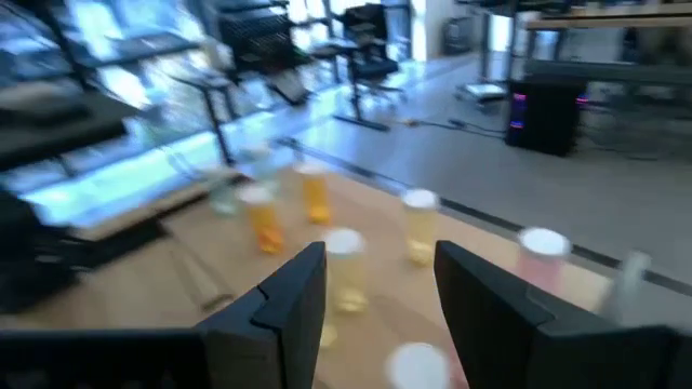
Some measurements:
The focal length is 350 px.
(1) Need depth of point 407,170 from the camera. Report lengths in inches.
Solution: 101.6 inches.
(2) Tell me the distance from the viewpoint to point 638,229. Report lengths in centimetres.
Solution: 173.9 centimetres.
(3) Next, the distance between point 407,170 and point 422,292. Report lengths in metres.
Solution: 2.347 metres.
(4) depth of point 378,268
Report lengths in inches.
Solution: 11.9 inches.
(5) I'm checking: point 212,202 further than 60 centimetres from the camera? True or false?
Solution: False.
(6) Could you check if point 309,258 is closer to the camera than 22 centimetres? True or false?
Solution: True.
